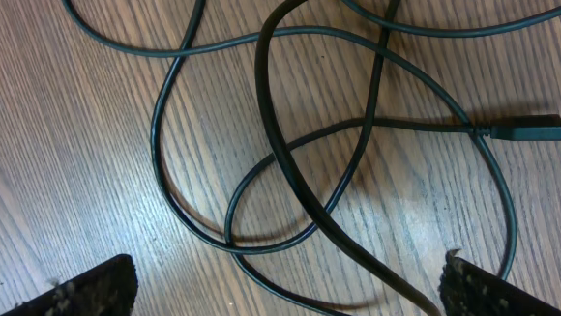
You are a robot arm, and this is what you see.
Input: Say the depth of the spot at (323, 26). In cm, please. Answer in JSON.
Output: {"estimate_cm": 17.9}
Input: Say the depth of the spot at (77, 297). In cm, please. Answer in JSON.
Output: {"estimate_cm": 7.1}
Input: Say the depth of the spot at (25, 164). In cm, please. Answer in JSON.
Output: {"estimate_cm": 23.4}
